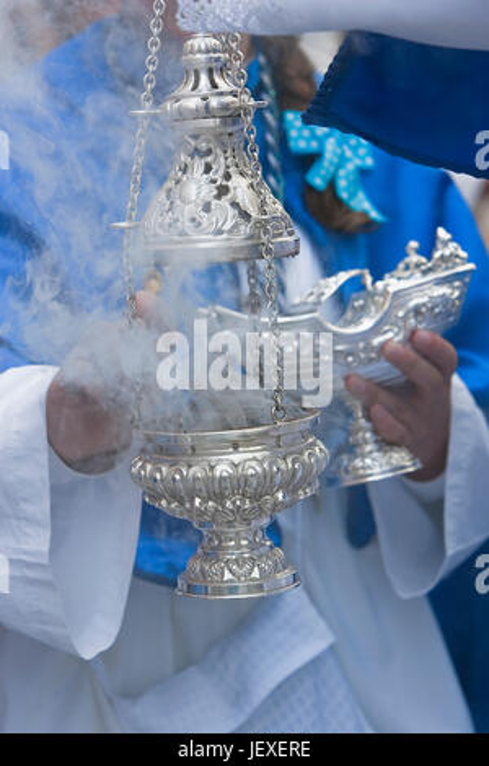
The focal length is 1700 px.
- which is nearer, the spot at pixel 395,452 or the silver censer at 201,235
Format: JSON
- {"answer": "silver censer at 201,235"}
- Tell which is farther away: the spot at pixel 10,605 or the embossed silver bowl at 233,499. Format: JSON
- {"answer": "spot at pixel 10,605"}
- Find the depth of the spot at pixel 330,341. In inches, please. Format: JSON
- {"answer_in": 52.0}
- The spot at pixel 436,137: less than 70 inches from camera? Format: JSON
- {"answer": true}
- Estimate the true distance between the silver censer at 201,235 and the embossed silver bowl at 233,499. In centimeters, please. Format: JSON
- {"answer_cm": 16.0}
